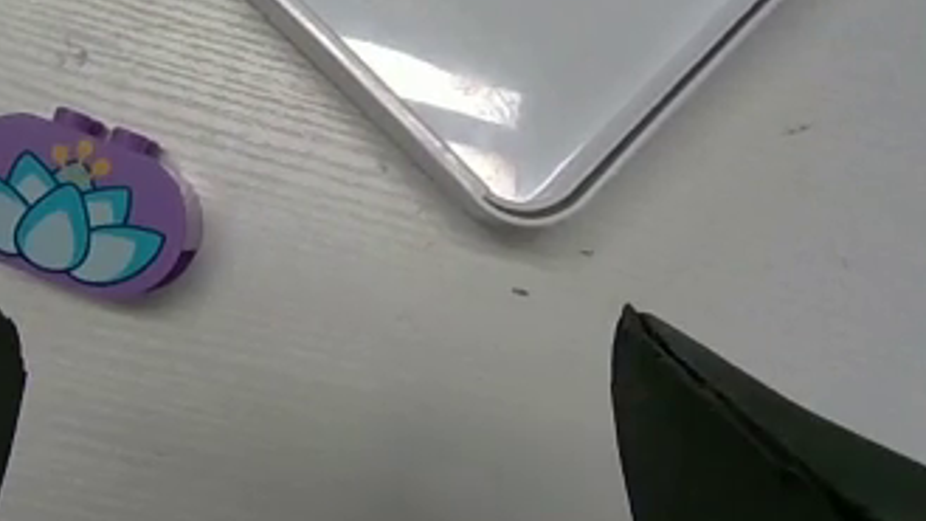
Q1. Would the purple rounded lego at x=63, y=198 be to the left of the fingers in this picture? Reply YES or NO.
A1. YES

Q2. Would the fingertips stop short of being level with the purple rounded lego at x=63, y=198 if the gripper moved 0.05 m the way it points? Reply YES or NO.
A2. YES

